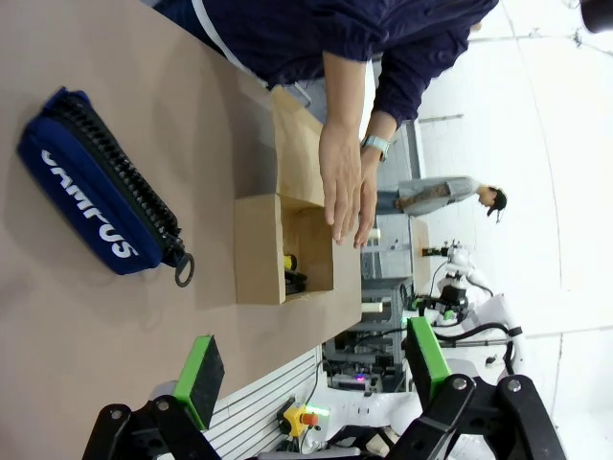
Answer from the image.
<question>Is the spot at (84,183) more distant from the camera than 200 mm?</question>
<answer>Yes</answer>
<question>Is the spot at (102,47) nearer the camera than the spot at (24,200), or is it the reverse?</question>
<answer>The spot at (24,200) is closest.</answer>
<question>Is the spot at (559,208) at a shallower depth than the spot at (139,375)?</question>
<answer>No</answer>
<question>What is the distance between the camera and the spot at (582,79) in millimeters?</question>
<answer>I'd estimate 3069 mm.</answer>
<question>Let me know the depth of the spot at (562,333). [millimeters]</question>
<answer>Around 3317 mm.</answer>
